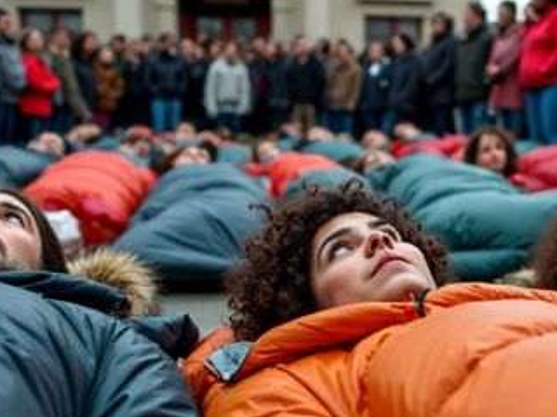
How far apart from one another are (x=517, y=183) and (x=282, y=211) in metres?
3.53

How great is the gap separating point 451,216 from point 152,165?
391 centimetres

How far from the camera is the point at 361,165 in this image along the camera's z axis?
6.48 metres

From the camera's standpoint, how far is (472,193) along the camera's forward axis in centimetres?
418

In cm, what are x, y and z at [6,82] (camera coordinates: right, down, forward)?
(-315, -147, 847)

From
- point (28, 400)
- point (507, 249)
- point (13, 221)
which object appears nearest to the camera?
point (28, 400)

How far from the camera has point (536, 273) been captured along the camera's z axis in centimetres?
300

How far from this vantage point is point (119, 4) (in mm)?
15302

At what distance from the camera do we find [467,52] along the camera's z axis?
909 centimetres

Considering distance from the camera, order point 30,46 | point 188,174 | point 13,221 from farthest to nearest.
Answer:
point 30,46
point 188,174
point 13,221

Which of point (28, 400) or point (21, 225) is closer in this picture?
point (28, 400)

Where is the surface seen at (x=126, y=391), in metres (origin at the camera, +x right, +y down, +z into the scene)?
(-0.34, 0.41, 1.60)

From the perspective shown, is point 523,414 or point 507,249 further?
point 507,249

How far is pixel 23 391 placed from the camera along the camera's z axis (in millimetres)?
1203

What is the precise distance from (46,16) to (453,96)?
34.2 feet

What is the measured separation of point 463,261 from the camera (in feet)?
12.3

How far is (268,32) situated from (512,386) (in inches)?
675

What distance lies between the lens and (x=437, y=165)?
5.07m

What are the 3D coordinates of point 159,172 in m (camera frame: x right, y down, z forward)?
(-1.14, -0.35, 6.91)

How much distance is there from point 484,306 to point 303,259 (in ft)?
3.06

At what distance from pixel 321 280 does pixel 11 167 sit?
4.82 metres

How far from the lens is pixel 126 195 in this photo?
5.49 m

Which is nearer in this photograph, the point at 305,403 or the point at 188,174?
the point at 305,403
